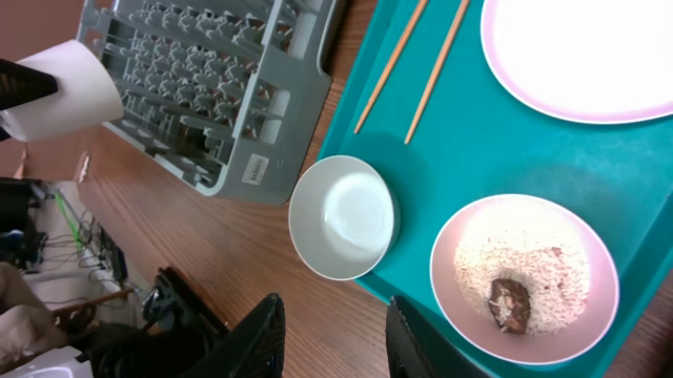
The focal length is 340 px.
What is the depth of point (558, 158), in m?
0.271
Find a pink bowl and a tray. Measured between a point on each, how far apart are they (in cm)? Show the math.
Pink bowl: at (543, 350), depth ≈ 24.2 cm
Tray: at (489, 148), depth ≈ 30.1 cm
Gap across the image ≈ 15.2 cm
Depth gap = 30.1 − 24.2 = 5.9 cm
Distance = √(gap across the image² + depth gap²) = √(15.2² + 5.9²) = 16.3 cm
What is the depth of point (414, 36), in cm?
34.8
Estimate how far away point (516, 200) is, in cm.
25.3
